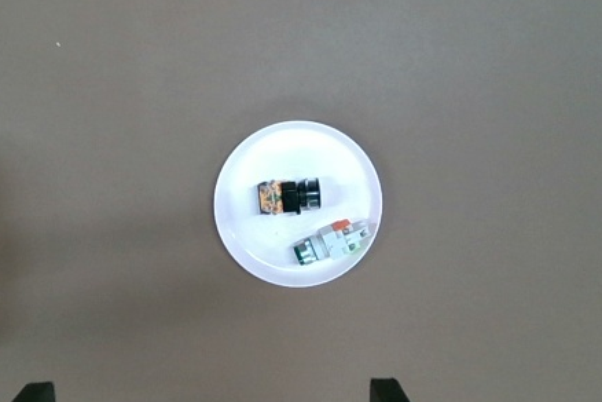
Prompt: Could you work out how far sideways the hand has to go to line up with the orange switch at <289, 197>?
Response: right: 6.0 cm

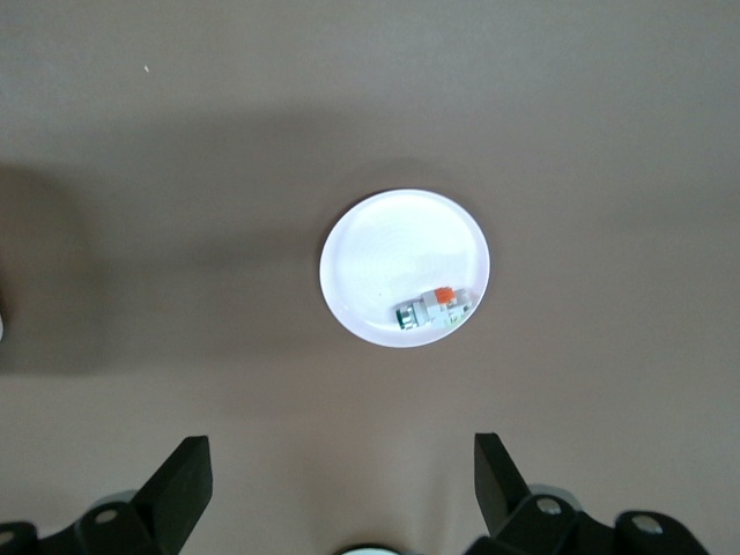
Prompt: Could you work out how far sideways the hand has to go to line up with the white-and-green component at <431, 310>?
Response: right: 7.8 cm

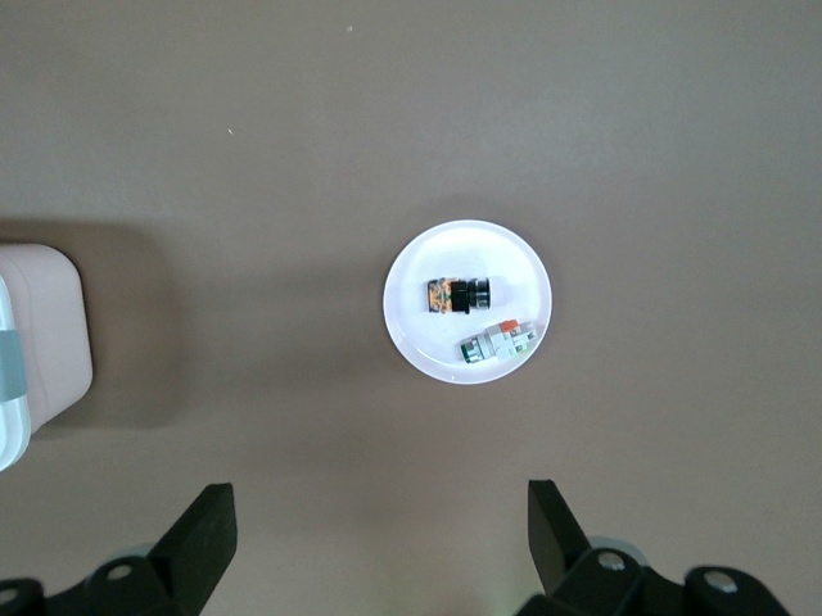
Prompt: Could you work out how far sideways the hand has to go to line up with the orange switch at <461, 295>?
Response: right: 6.6 cm

